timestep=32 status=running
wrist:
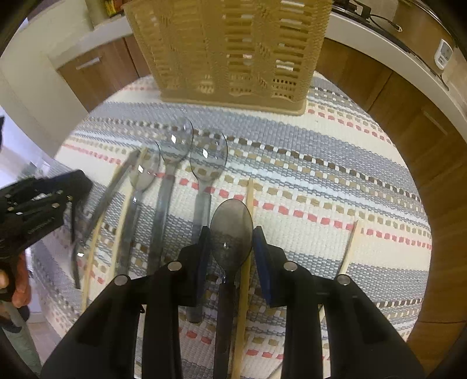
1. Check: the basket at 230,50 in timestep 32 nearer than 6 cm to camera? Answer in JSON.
{"result": false}
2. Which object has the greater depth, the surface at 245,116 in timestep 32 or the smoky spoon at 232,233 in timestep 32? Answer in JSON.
{"result": "surface at 245,116 in timestep 32"}
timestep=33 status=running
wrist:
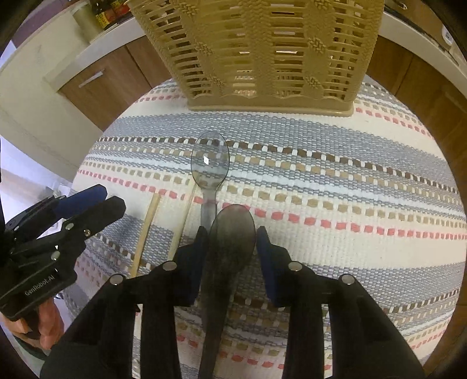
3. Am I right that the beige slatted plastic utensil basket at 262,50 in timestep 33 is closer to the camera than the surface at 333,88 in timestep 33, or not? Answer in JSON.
{"result": true}
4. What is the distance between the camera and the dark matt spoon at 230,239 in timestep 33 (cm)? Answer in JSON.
{"result_cm": 12.4}
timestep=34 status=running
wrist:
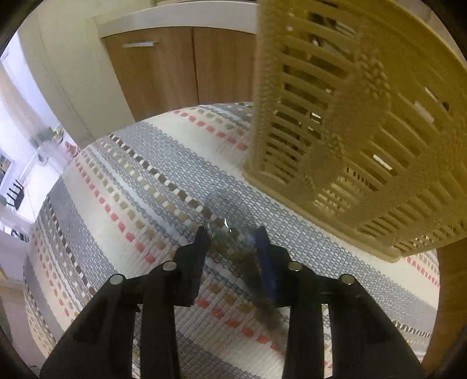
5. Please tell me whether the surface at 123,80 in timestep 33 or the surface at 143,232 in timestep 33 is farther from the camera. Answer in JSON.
{"result": "surface at 123,80 in timestep 33"}
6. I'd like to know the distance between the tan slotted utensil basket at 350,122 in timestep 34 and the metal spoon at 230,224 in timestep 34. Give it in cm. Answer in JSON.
{"result_cm": 10.5}
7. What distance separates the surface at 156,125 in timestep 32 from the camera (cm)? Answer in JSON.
{"result_cm": 18.8}
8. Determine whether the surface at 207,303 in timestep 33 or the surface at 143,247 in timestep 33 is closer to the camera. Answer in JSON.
{"result": "surface at 207,303 in timestep 33"}
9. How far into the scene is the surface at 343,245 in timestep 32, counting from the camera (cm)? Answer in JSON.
{"result_cm": 12.8}
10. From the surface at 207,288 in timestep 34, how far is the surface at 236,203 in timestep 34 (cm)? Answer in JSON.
{"result_cm": 6.9}
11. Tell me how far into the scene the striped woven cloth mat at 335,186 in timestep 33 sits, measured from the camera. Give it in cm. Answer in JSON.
{"result_cm": 12.7}
